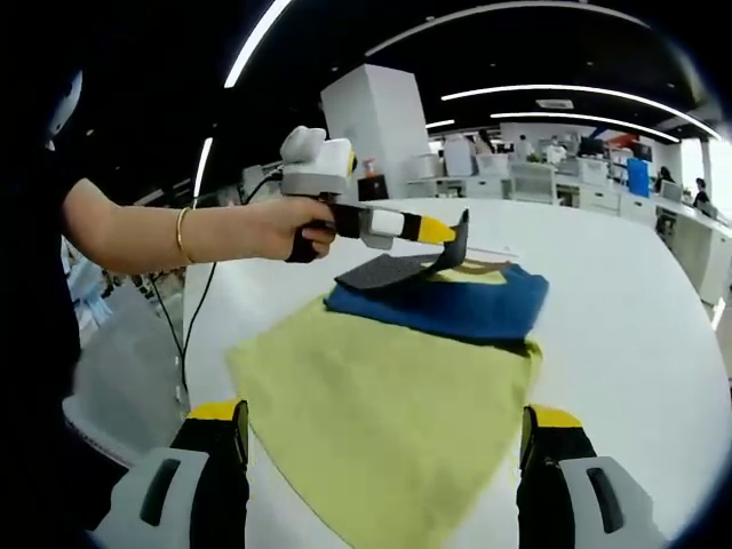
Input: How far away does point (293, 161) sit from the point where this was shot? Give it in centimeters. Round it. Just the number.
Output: 19
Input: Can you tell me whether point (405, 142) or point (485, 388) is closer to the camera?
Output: point (485, 388)
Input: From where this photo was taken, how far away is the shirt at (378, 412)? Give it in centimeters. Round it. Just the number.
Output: 20
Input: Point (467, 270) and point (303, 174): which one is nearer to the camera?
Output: point (303, 174)
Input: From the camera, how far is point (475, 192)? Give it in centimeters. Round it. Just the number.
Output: 215
